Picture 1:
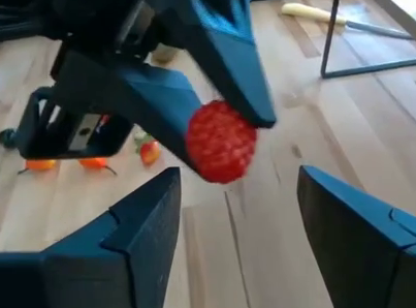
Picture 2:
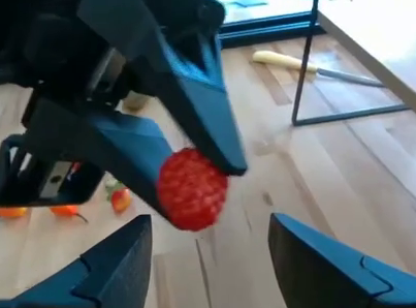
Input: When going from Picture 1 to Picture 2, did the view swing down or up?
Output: up
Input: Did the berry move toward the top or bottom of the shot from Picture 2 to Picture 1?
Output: top
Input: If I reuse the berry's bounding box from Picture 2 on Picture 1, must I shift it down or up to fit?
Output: up
